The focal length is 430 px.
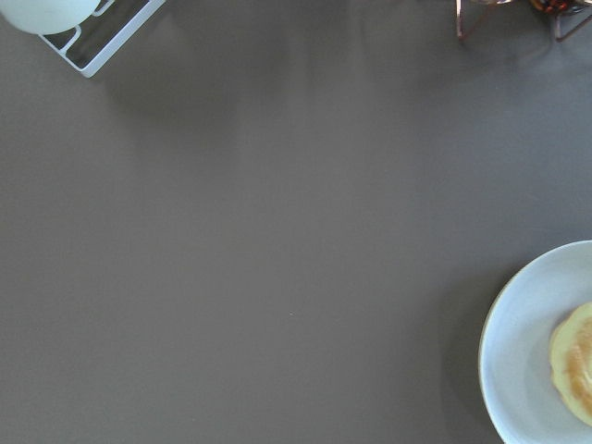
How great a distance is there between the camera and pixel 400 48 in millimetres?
374

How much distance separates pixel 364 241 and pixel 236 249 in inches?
4.23

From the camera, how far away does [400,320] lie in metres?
0.357

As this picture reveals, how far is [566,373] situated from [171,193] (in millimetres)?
348

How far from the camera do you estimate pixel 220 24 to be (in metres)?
0.369

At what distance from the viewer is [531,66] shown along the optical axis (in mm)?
377

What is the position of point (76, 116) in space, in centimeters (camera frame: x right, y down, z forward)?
(-18.4, -9.1, 35.9)

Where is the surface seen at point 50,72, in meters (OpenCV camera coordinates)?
(-0.207, -0.128, 0.361)

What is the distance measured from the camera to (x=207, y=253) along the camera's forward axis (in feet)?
1.165

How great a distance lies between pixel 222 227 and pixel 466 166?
8.43 inches

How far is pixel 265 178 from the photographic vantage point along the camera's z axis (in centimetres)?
36.1

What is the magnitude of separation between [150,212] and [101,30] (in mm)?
159

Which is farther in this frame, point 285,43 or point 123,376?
point 285,43

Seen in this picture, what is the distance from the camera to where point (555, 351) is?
0.344 meters

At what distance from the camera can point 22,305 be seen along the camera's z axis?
0.346 m

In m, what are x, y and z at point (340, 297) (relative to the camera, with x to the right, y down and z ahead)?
(0.037, 0.060, 0.357)

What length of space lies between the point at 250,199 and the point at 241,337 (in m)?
0.113

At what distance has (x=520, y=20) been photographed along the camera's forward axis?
38.0cm

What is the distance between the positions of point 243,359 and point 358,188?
170 millimetres
